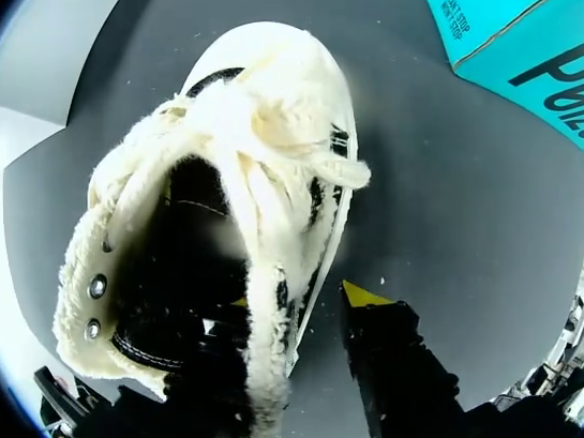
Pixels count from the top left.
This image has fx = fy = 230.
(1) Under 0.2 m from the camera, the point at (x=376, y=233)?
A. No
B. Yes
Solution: B. Yes
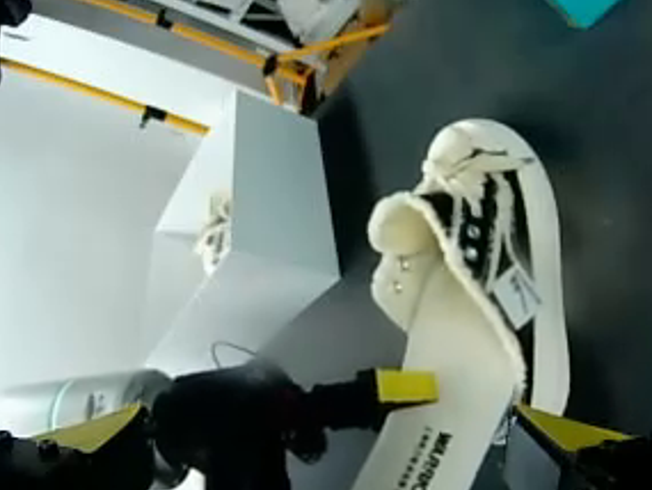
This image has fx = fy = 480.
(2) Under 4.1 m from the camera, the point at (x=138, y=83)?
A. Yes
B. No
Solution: A. Yes
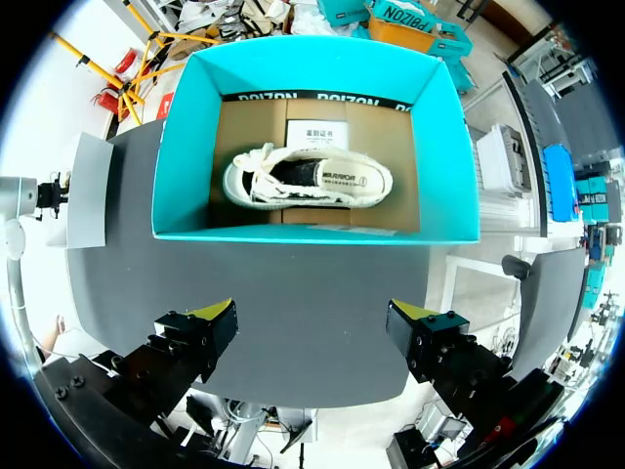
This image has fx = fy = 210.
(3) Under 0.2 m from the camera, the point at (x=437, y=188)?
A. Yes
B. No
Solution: B. No
